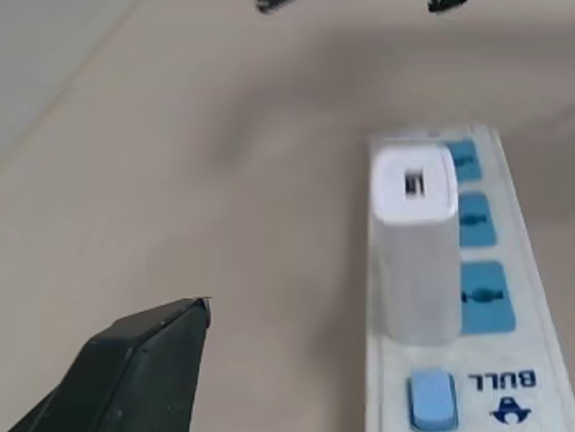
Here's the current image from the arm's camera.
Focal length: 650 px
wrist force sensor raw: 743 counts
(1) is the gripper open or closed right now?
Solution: Can't tell for sure, since only one dark finger-like part is clearly visible at the lower left.
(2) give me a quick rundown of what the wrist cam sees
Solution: A white BULL power strip with blue sockets and a blue switch lies on a plain beige-grey surface, with a white USB charger plugged into it. A dark angular piece, likely a gripper finger, pokes in at the lower left, and small dark bits show at the top edge. The image is a bit blurry.
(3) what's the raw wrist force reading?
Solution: The wrist force sensor reads 743 counts.
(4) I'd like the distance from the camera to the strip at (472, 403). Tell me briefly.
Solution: 6.8 inches.
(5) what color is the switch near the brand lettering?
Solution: The switch is light blue.
